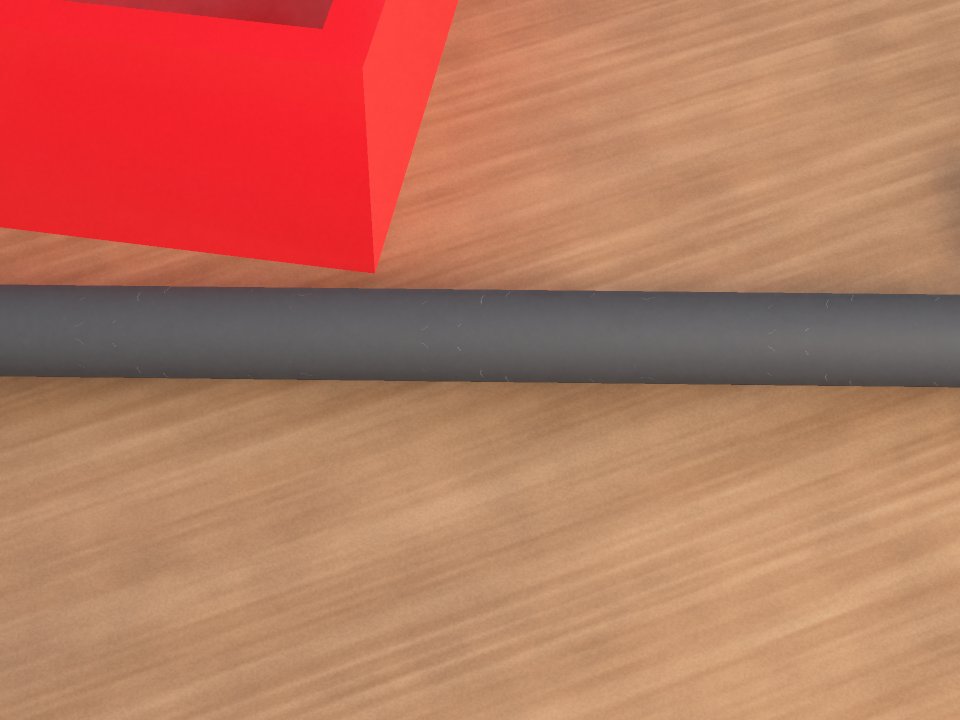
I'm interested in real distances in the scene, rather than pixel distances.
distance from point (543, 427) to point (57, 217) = 157 millimetres.
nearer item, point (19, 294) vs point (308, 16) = Point (19, 294).
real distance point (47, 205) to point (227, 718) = 180 millimetres.
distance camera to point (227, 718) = 548 millimetres.
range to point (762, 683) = 553 millimetres.
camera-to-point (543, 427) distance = 610 millimetres.
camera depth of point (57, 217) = 658 millimetres.
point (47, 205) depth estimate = 655 millimetres.
